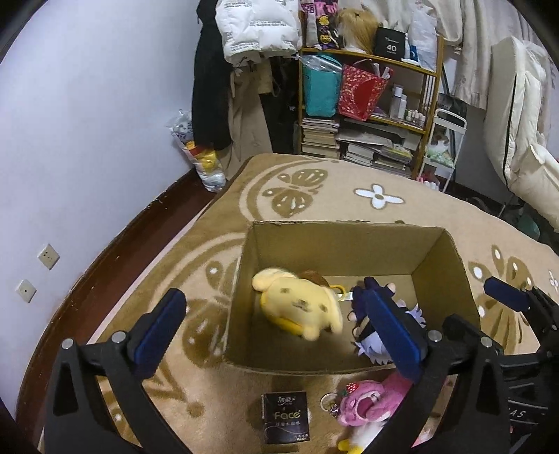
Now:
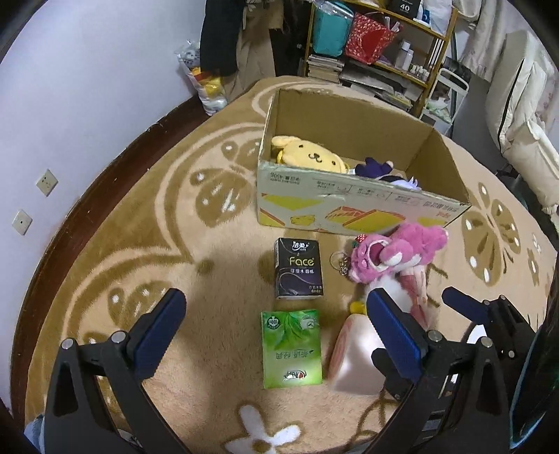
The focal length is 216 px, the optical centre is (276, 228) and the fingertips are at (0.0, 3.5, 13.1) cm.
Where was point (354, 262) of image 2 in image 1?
[343, 410]
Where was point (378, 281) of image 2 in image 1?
[366, 427]
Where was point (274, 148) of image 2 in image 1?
[255, 291]
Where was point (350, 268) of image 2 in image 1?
[339, 414]
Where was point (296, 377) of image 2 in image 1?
out of view
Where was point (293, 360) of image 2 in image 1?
out of view
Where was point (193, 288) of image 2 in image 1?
[186, 426]
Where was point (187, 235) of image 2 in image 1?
[177, 373]
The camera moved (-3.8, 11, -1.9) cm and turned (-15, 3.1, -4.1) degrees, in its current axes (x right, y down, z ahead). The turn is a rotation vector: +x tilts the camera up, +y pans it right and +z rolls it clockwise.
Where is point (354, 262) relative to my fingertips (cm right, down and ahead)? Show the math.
Match in image 1: (343, 410)
Lens distortion: too large to triangulate
Estimated depth ≈ 22.4 cm
Right of the camera ≈ 8.5 cm
Down from the camera ≈ 3.7 cm
Offset = (right, down, depth) - fingertips = (8.5, 3.7, 22.4) - (0.0, 3.5, 13.1) = (8.5, 0.2, 9.3) cm
Between the fingers? no
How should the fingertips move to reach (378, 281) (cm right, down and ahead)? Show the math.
Match in image 1: (366, 427)
Lens distortion: too large to triangulate
Estimated depth ≈ 20.0 cm
Right of the camera ≈ 10.5 cm
Down from the camera ≈ 5.5 cm
Offset = (right, down, depth) - fingertips = (10.5, 5.5, 20.0) - (0.0, 3.5, 13.1) = (10.5, 2.0, 6.9) cm
Between the fingers? no
